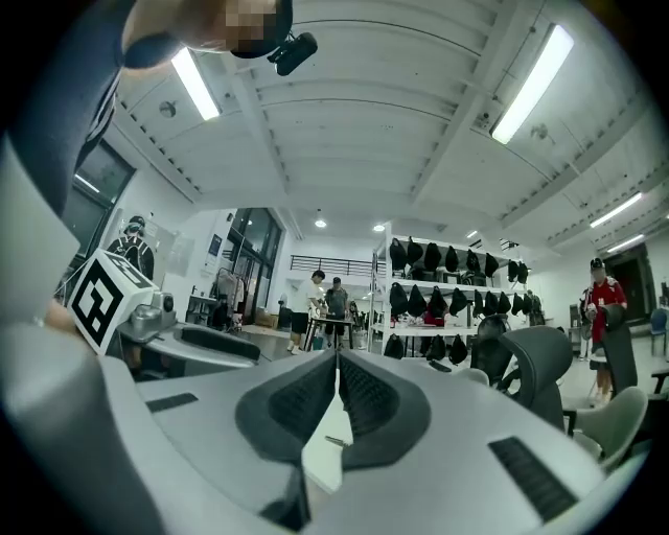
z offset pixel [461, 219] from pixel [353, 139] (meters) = 0.73
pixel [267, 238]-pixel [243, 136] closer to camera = pixel [243, 136]
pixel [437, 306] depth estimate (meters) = 1.18
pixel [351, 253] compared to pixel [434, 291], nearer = pixel [434, 291]
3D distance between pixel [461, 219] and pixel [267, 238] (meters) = 5.57
